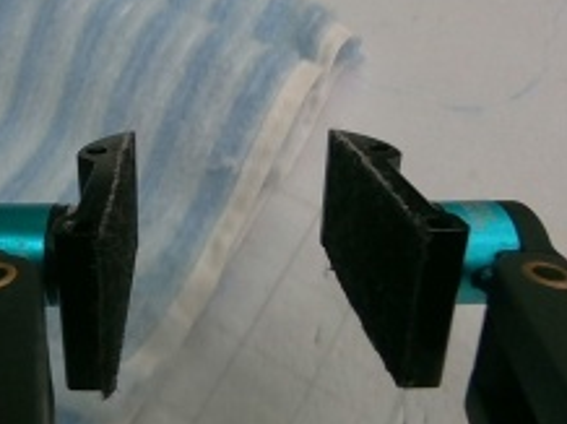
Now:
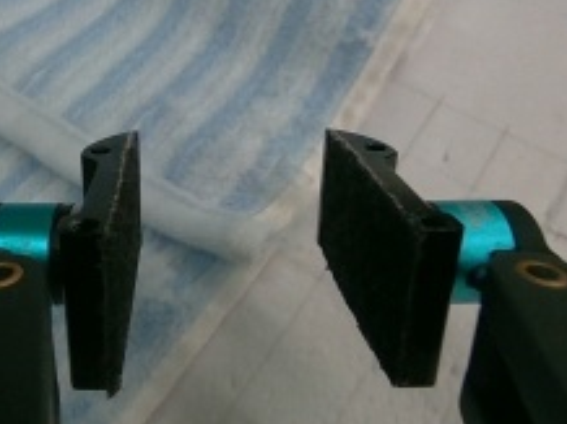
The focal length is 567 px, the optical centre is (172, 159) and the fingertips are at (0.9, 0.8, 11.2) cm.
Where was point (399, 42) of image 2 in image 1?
[262, 167]
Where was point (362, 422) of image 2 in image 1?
out of view
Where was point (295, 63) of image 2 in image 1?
[167, 189]
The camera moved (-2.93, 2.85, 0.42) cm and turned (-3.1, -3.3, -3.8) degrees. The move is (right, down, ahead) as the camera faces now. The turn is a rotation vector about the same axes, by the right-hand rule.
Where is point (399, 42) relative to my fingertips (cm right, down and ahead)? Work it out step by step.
Same point in image 1: (262, 167)
Lens distortion: small
Corrected for the turn = (262, 167) rotated by (3.1, 3.3, 3.8) degrees = (296, 143)
Parallax in x = 296 − 399 = -103 px
Pixels from centre = 296 − 172 = 124 px
Depth = (focal length × move right − pixels from centre × move ahead) / parallax = (567 × (-2.93) − 124 × 0.42) / (-103) = (-1661.31 − 52.08) / (-103) = -1713.39 / (-103) = 16.6 cm
Right of the camera = (x − centre x) × depth / focal length = (399 − 172) × 16.6 / 567 = 6.6 cm
Down from the camera = (y − centre y) × depth / focal length = (42 − 159) × 16.6 / 567 = -3.4 cm
Offset = (right, down, depth) − fingertips = (6.6, -3.4, 16.6) − (0.9, 0.8, 11.2) = (5.7, -4.2, 5.4) cm
If I closed now, would that point be between the fingertips? no
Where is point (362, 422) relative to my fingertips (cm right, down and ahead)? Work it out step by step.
Same point in image 1: out of view, so can't triangulate
Depth by eye ≈ 12.0 cm
Right of the camera = (x − centre x) × depth / focal length = (362 − 172) × 12.0 / 567 = 4.0 cm
Down from the camera = (y − centre y) × depth / focal length = (422 − 159) × 12.0 / 567 = 5.6 cm
Offset = (right, down, depth) − fingertips = (4.0, 5.6, 12.0) − (0.9, 0.8, 11.2) = (3.1, 4.8, 0.8) cm
If I closed now, would that point be between the fingertips? no
